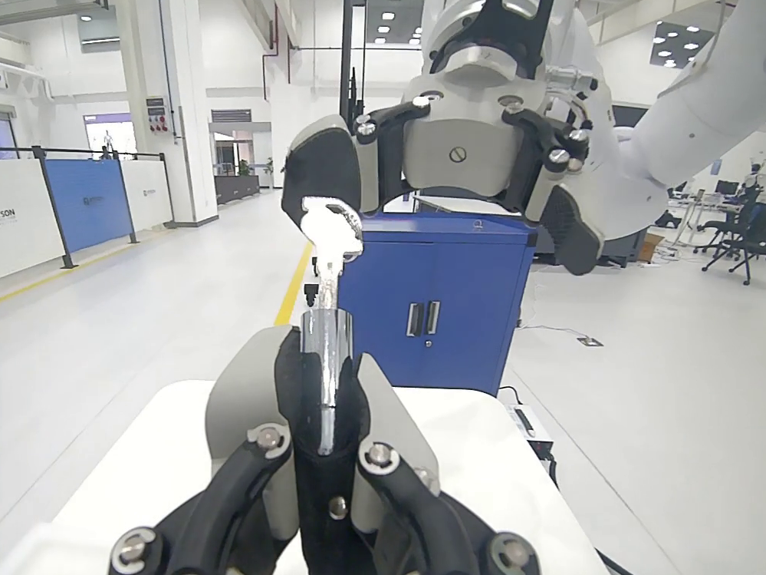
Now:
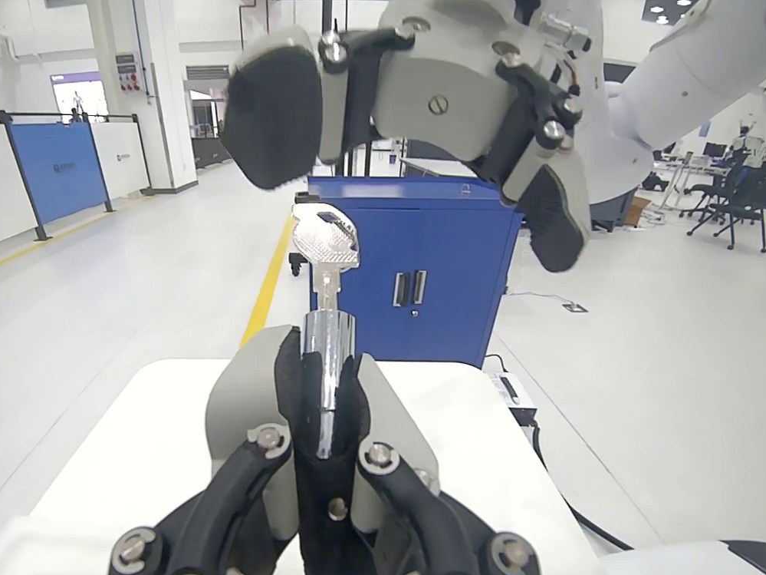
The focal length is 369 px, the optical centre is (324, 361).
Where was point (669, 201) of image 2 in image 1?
[682, 238]
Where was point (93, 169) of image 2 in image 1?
[121, 202]
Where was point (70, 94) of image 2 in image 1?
[102, 132]
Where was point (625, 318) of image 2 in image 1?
[641, 353]
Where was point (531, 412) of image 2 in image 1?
[547, 445]
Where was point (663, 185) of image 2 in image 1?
[676, 222]
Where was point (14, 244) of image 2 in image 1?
[42, 271]
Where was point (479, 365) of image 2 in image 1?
[493, 393]
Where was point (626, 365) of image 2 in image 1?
[644, 400]
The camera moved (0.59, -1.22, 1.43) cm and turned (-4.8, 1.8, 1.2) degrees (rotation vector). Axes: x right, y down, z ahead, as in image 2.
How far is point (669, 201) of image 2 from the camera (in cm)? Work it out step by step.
Same point in image 1: (682, 238)
Lens distortion: too large to triangulate
Estimated depth ≈ 475.5 cm
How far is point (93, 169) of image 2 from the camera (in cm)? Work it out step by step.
Same point in image 1: (121, 202)
Lens distortion: too large to triangulate
Estimated depth ≈ 421.6 cm
